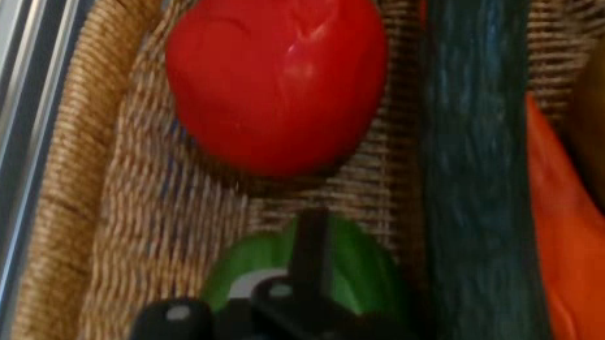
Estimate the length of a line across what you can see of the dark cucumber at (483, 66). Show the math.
Real size ~ 3.1 cm
Opposite edges: (423, 71), (526, 64)
Apparent size = sqrt((526 - 423)**2 + (71 - 64)**2) = 103 px
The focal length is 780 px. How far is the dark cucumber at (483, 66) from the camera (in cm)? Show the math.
Distance from the camera = focal length * real size / apparent size = 780 * 3.1 / 103 = 23.5 cm
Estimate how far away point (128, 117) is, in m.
0.278
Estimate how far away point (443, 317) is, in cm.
23.3
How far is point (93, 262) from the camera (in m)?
0.259
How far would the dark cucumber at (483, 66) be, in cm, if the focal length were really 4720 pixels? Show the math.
Distance from the camera = focal length * real size / apparent size = 4720 * 3.1 / 103 = 142.1 cm
